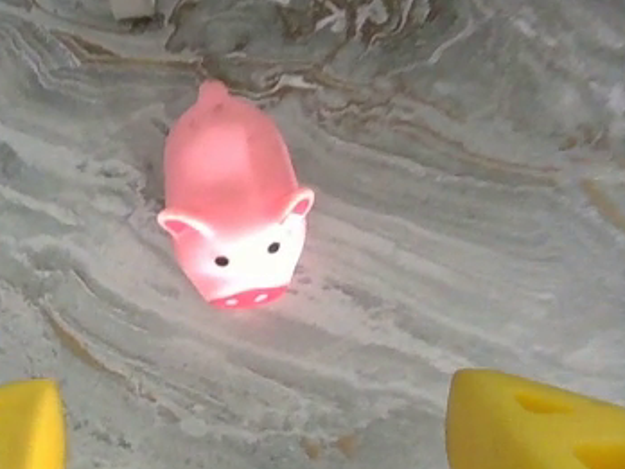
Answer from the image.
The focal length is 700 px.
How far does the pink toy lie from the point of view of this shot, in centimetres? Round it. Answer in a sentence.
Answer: The depth of the pink toy is 15 centimetres.
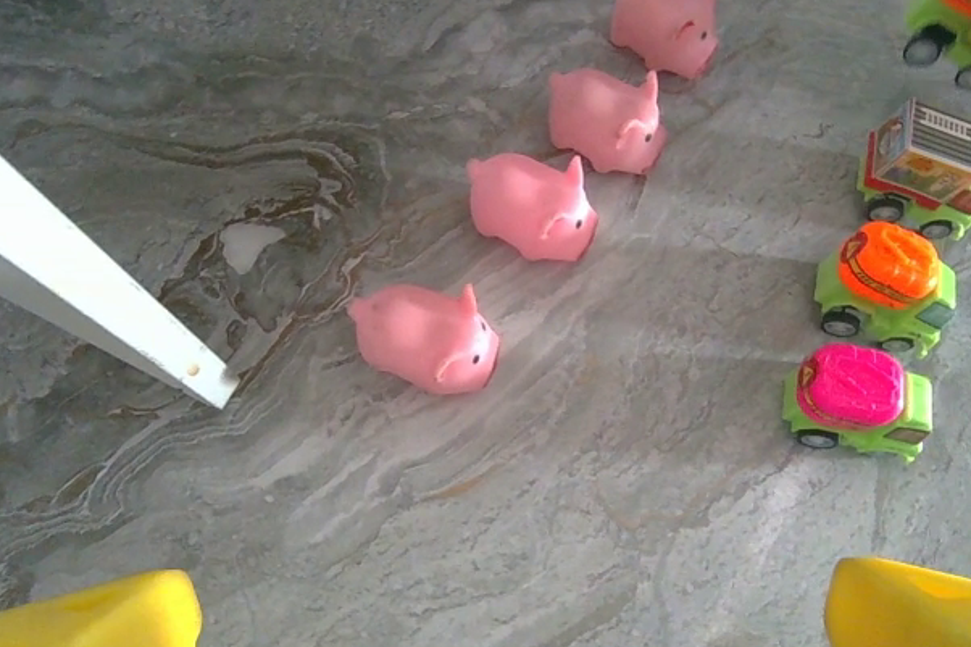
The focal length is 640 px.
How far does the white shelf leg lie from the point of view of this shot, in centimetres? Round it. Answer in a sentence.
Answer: The depth of the white shelf leg is 11 centimetres.
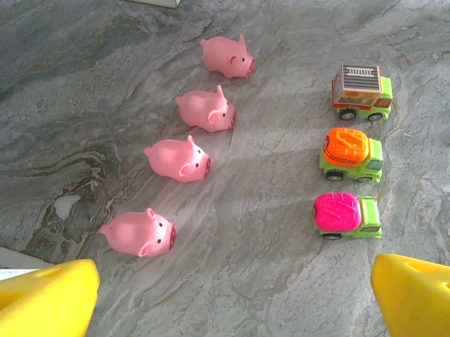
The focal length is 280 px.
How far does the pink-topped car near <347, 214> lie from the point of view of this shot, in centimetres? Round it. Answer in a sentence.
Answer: The depth of the pink-topped car near <347, 214> is 18 centimetres.
